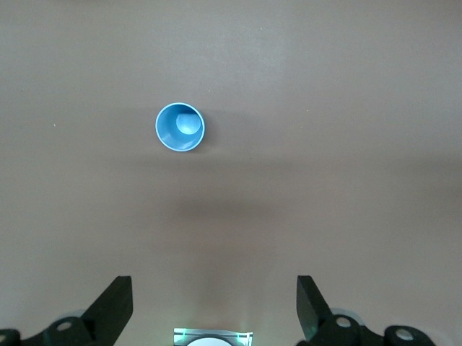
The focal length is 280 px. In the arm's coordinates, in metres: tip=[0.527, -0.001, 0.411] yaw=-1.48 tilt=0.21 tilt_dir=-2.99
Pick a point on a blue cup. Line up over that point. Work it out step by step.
Blue cup: pixel (180, 125)
Where the gripper would land: (224, 146)
Offset right in the picture: about -0.085 m
Offset up in the picture: about 0.044 m
Picture right, in the arm's axes = (cos(yaw), sin(yaw)) = (cos(-1.48), sin(-1.48)) = (0.091, -0.996)
Picture up, in the arm's axes = (-sin(yaw), cos(yaw)) = (0.996, 0.091)
Move = offset right * picture right + offset up * picture up = -0.085 * (0.091, -0.996) + 0.044 * (0.996, 0.091) = (0.036, 0.089) m
Goal = tip + move = (0.527, -0.001) + (0.036, 0.089) = (0.563, 0.088) m
Length of the move = sqrt(0.036^2 + 0.089^2) = 0.096 m
Lined up before moving (within 0.02 m)? 0.096 >= 0.02, so no
